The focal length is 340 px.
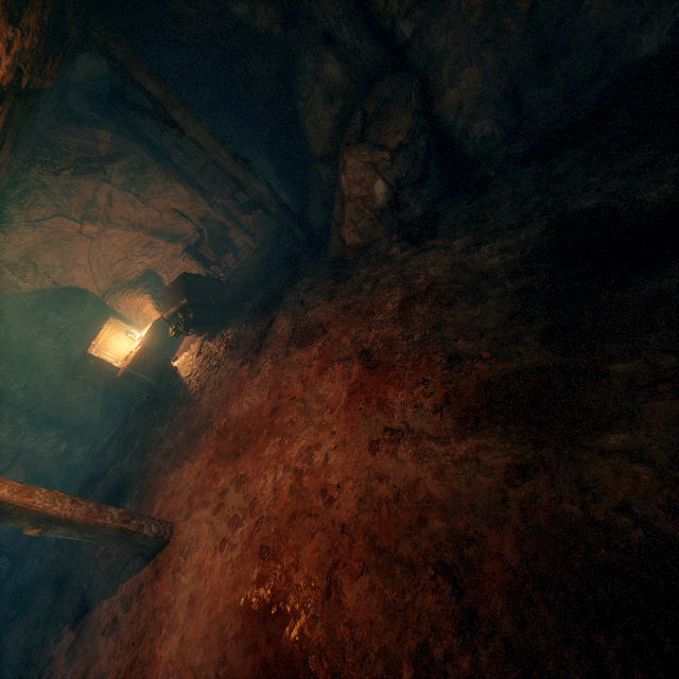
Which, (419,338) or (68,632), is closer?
(419,338)

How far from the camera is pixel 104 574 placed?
5.05m

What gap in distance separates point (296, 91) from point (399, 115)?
2.48 m

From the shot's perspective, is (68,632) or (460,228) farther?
(68,632)

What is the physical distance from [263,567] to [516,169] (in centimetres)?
484

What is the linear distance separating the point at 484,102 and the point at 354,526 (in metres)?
4.87

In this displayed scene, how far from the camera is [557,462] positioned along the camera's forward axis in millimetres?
1922

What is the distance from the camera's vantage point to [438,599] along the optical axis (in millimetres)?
1983

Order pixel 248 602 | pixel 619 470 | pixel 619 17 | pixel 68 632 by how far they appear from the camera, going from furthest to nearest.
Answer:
pixel 68 632 → pixel 619 17 → pixel 248 602 → pixel 619 470

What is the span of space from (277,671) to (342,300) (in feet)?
12.5

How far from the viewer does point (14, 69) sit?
3.83 metres

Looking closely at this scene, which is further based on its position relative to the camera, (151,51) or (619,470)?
(151,51)

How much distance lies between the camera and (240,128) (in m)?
8.37

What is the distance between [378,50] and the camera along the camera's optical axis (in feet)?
15.6

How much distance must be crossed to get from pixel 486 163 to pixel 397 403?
131 inches

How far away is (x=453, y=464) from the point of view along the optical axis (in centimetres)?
236

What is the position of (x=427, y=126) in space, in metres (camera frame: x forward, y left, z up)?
(4.42, -1.14, 2.77)

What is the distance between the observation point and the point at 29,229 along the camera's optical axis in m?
9.21

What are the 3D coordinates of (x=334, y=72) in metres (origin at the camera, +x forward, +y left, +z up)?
(5.22, 0.07, 4.10)

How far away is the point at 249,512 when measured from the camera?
3.54 m

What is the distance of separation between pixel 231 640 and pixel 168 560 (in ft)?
6.27

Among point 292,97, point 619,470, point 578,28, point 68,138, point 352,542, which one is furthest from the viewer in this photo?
point 68,138

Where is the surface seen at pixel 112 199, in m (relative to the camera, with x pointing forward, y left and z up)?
(10.16, 6.78, 4.18)
